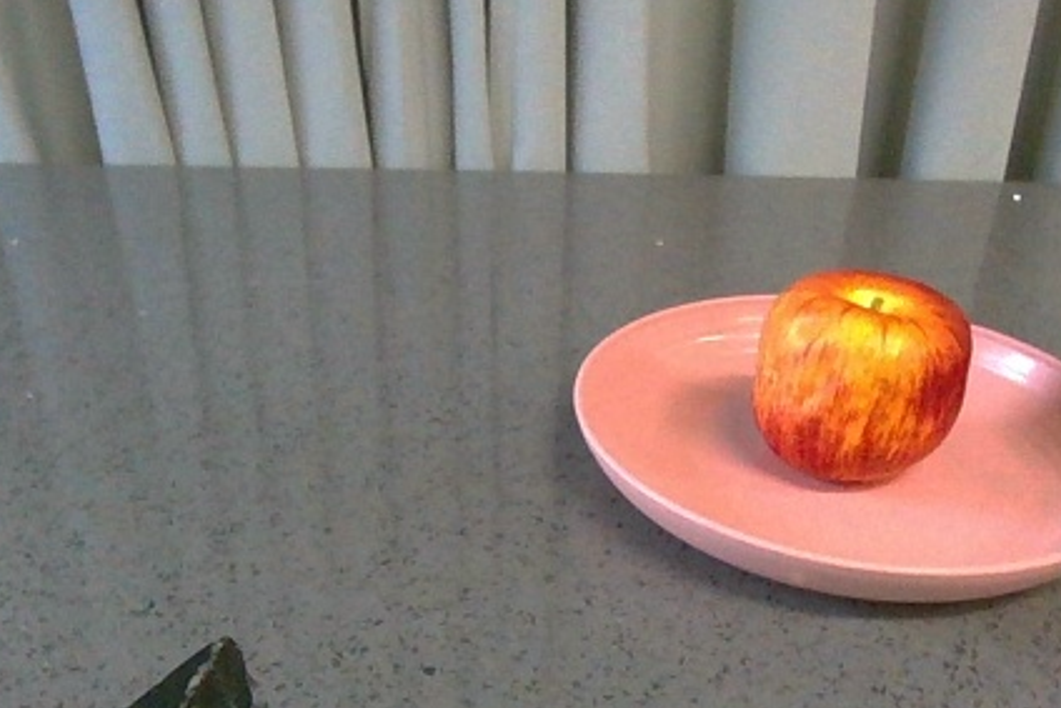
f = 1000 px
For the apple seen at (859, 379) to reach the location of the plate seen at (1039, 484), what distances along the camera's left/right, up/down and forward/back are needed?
right: 3 inches / down: 1 inch / forward: 1 inch
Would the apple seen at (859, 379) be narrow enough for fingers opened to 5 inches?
yes
